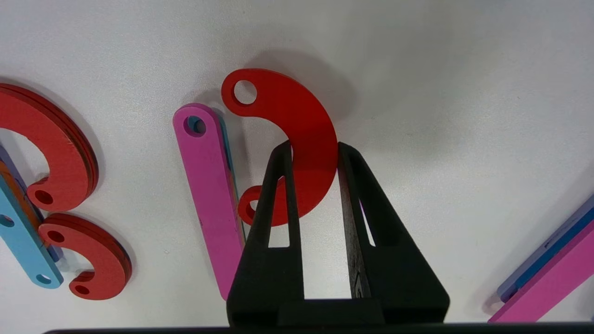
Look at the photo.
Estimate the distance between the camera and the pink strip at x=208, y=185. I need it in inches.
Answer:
5.7 in
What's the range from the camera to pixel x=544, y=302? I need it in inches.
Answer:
6.3 in
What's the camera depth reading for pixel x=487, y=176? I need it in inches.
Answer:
5.4 in
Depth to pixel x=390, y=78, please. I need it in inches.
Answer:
4.7 in
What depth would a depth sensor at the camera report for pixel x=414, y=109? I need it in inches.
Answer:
4.9 in
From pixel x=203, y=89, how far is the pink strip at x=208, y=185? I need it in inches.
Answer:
1.8 in
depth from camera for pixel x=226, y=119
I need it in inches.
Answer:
5.4 in
